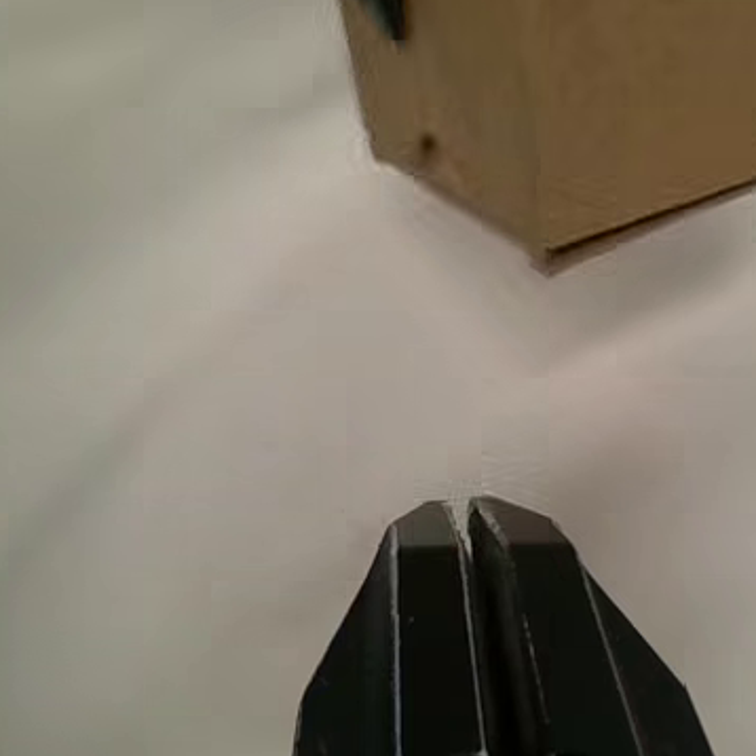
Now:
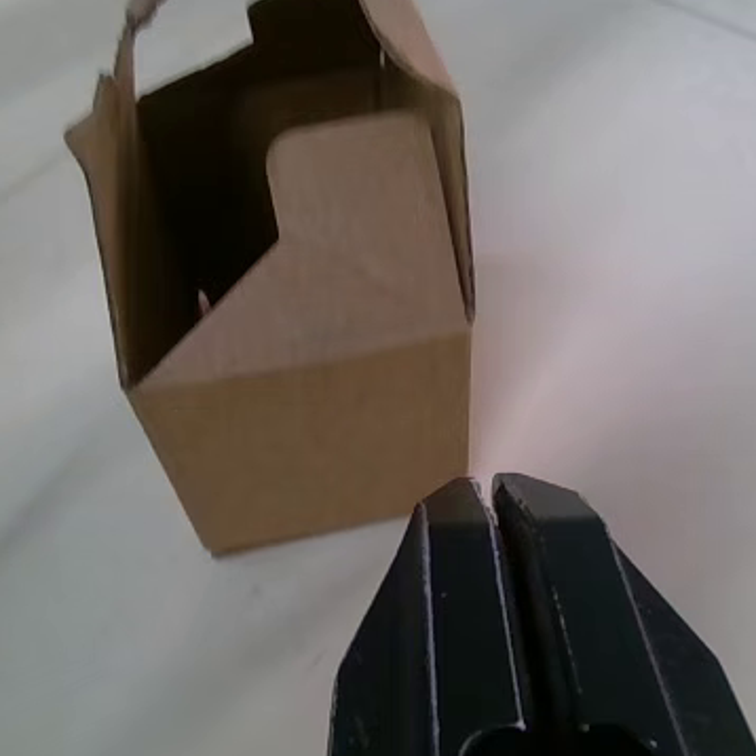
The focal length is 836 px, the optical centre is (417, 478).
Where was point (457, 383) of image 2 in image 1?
moved
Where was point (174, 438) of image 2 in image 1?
moved
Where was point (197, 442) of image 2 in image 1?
moved
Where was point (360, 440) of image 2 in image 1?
moved
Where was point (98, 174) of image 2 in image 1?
moved
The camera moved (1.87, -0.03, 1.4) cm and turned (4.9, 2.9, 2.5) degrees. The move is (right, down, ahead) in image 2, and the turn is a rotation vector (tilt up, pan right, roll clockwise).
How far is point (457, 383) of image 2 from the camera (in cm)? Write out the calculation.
Same point in image 1: it moved, so can't triangulate
Depth by eye ≈ 15.6 cm
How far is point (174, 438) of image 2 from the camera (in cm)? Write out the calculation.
Same point in image 1: it moved, so can't triangulate
Depth by eye ≈ 15.4 cm
